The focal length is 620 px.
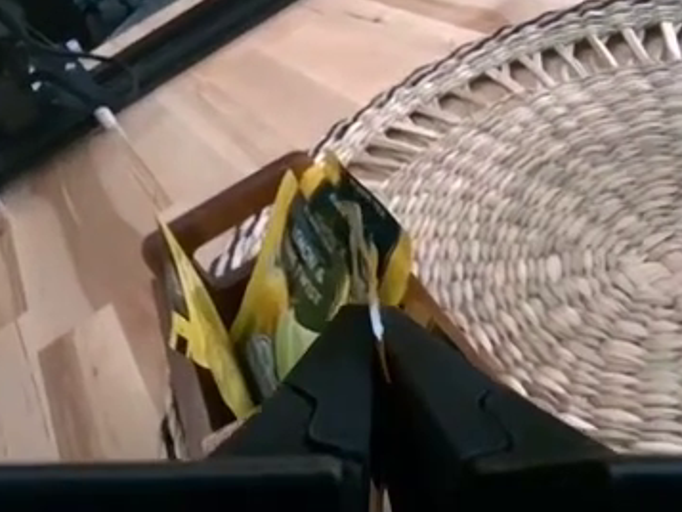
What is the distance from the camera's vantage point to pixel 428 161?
29.7cm

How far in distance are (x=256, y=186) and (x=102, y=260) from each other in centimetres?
17.1

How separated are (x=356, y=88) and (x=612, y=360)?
0.789ft

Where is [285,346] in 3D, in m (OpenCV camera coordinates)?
(-0.017, 0.027, 0.186)

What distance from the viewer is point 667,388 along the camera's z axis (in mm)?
185

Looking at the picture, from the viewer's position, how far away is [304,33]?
0.466 metres

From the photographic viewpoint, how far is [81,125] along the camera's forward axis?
1.558 ft

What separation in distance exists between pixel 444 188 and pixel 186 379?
14.7 cm

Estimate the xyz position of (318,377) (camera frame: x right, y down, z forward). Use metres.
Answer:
(-0.003, 0.015, 0.076)

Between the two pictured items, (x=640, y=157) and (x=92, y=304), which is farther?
(x=92, y=304)

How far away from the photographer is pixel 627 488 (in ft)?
0.118

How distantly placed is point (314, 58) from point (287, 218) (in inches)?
10.26

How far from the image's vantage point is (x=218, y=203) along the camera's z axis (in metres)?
0.216

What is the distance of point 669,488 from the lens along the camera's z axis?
36mm

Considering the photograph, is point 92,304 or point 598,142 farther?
point 92,304

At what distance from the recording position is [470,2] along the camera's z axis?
15.91 inches

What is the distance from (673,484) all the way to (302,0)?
0.535 metres

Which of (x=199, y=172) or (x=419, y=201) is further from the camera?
(x=199, y=172)

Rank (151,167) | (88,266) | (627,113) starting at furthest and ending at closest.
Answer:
(151,167)
(88,266)
(627,113)

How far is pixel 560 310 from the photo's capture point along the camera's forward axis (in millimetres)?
216

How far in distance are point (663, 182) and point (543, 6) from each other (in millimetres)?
177

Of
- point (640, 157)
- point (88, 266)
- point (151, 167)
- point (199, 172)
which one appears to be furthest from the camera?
point (151, 167)

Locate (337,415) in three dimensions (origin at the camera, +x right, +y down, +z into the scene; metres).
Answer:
(0.000, 0.017, 0.067)
